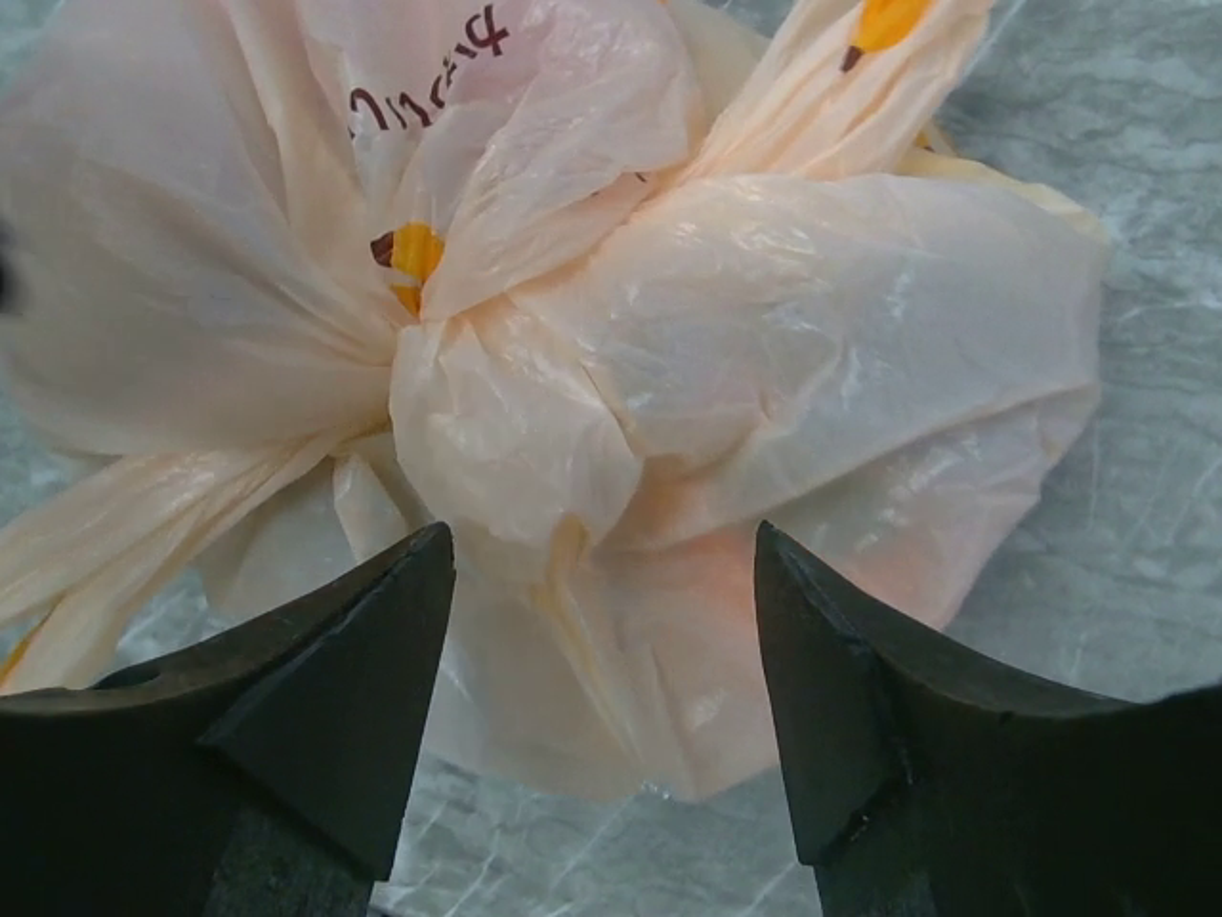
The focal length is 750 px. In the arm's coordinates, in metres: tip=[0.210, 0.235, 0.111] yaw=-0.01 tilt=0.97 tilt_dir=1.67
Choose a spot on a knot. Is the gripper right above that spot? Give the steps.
Knot: at (493, 409)
Spot straight below the gripper: (599, 548)
Offset right in the picture ≈ -0.017 m
Offset up in the picture ≈ 0.026 m
Picture right, in the arm's axes = (cos(yaw), sin(yaw)) = (cos(-0.01), sin(-0.01)) = (1.000, -0.010)
Picture up, in the arm's axes = (-sin(yaw), cos(yaw)) = (0.010, 1.000)
Move = offset right · picture right + offset up · picture up = -0.017 · (1.000, -0.010) + 0.026 · (0.010, 1.000) = (-0.017, 0.026) m
Target = tip + move = (0.210, 0.235) + (-0.017, 0.026) = (0.193, 0.261) m
Length of the move = √((-0.017)² + 0.026²) = 0.031 m
Lined up (within 0.02 m)? 0.031 ≥ 0.02, so no
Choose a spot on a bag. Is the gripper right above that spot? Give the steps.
Bag: at (841, 325)
Spot straight below the gripper: (599, 548)
Offset right in the picture ≈ 0.047 m
Offset up in the picture ≈ 0.042 m
Picture right, in the arm's axes = (cos(yaw), sin(yaw)) = (cos(-0.01), sin(-0.01)) = (1.000, -0.010)
Picture up, in the arm's axes = (-sin(yaw), cos(yaw)) = (0.010, 1.000)
Move = offset right · picture right + offset up · picture up = 0.047 · (1.000, -0.010) + 0.042 · (0.010, 1.000) = (0.047, 0.042) m
Target = tip + move = (0.210, 0.235) + (0.047, 0.042) = (0.257, 0.277) m
Length of the move = √(0.047² + 0.042²) = 0.063 m
Lined up (within 0.02 m)? 0.063 ≥ 0.02, so no
